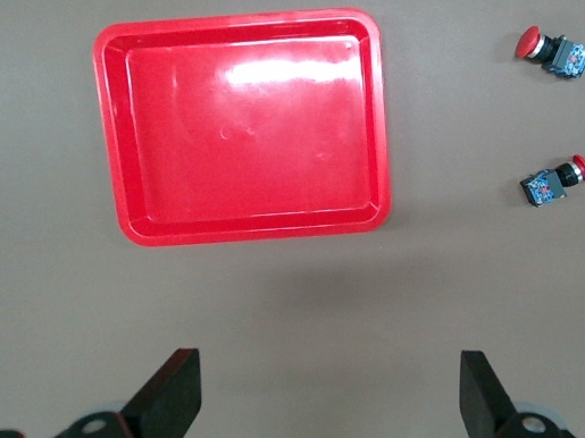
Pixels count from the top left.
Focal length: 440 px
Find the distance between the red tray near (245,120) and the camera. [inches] 21.4 inches
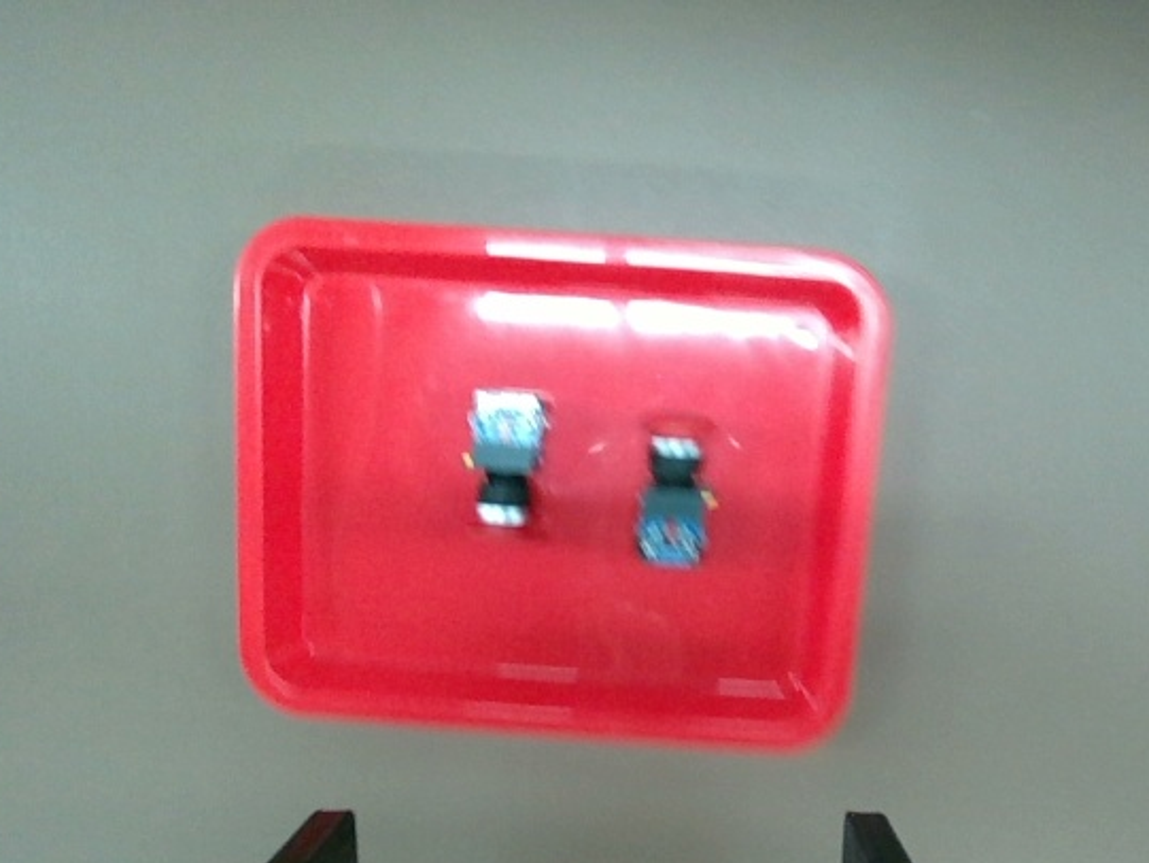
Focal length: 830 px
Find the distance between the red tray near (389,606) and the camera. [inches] 18.4 inches
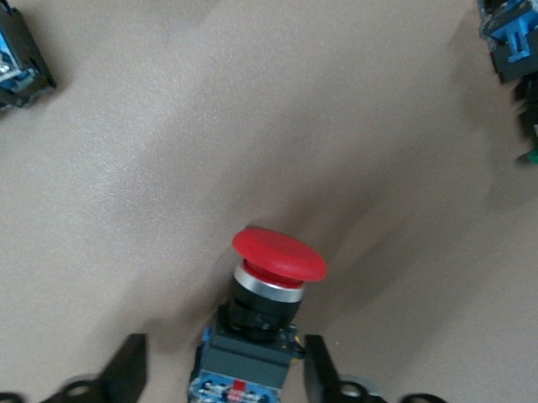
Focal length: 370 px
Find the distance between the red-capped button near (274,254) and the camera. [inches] 5.3 inches
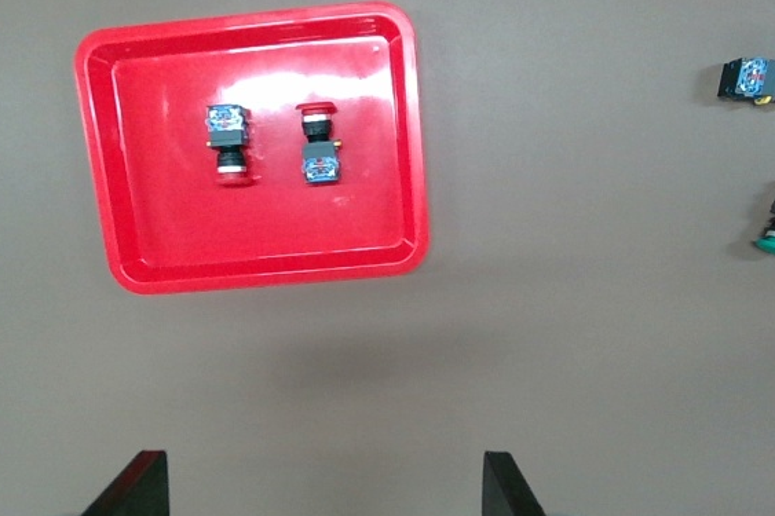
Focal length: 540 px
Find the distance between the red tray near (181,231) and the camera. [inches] 22.5 inches
